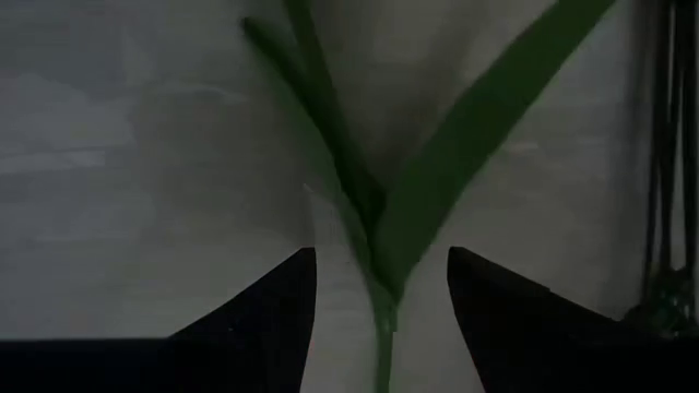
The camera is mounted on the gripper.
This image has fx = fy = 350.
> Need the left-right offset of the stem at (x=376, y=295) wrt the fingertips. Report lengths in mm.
left: 1mm
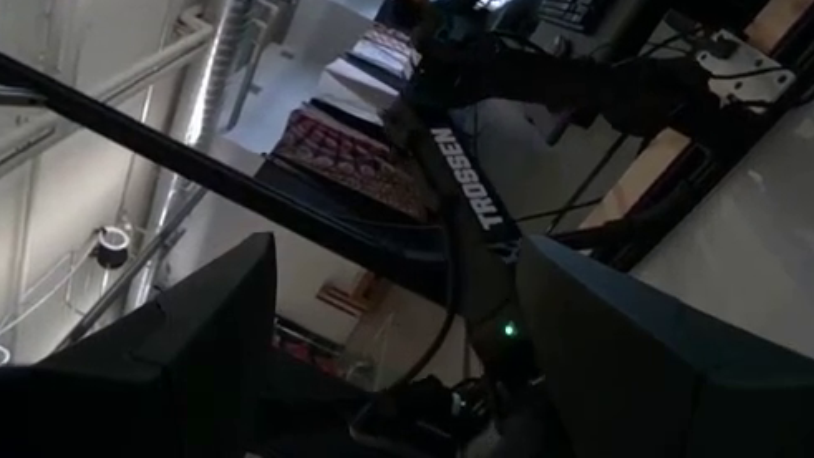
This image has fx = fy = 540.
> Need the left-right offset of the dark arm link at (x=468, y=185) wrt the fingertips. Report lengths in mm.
right: 73mm
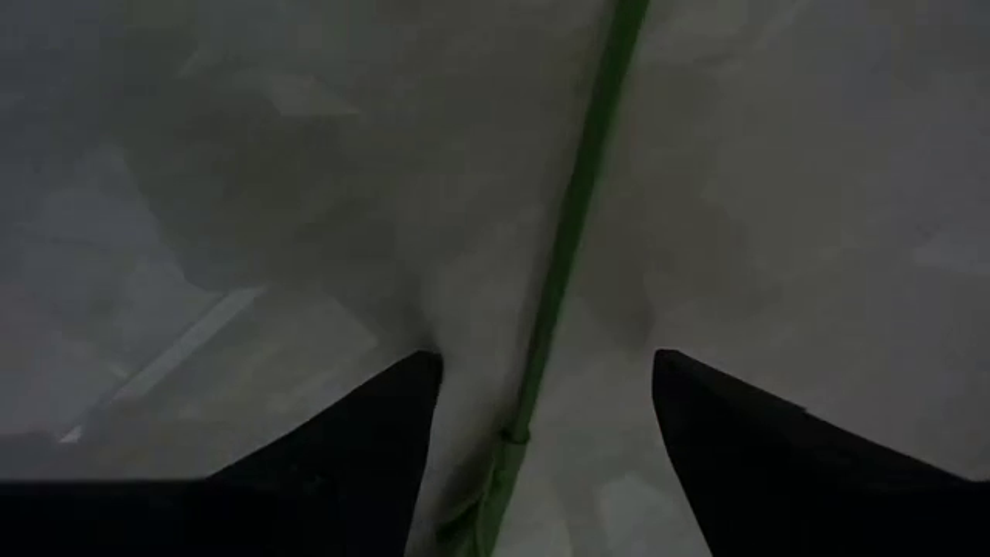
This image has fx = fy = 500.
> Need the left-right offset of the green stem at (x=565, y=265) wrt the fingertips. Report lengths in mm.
right: 4mm
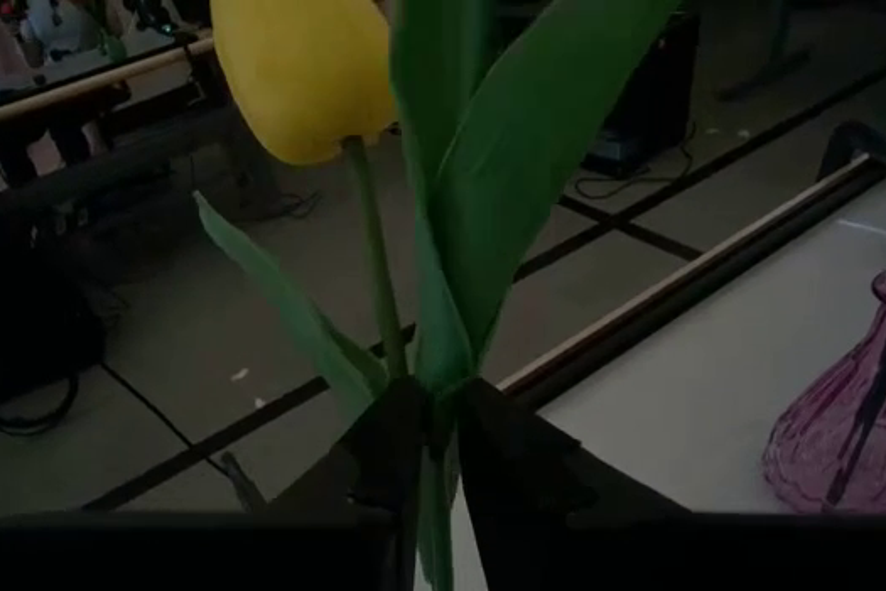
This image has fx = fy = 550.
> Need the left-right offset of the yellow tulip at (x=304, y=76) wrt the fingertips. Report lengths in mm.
left: 28mm
